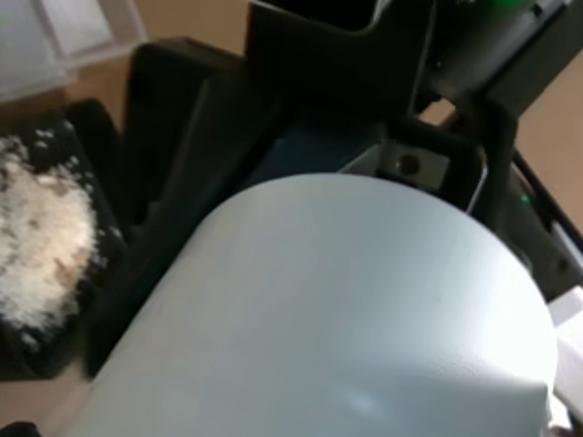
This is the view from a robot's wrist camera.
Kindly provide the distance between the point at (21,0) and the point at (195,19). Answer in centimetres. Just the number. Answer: 29.9
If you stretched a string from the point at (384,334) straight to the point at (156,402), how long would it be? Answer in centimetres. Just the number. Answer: 2.9
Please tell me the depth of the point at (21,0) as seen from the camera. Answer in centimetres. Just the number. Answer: 59.1
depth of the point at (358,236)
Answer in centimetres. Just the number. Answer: 8.4
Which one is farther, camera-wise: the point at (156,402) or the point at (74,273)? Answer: point at (74,273)
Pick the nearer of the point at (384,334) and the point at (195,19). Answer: point at (384,334)
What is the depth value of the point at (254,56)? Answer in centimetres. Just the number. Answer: 15.0
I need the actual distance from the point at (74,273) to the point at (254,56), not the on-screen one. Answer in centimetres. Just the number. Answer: 46.3
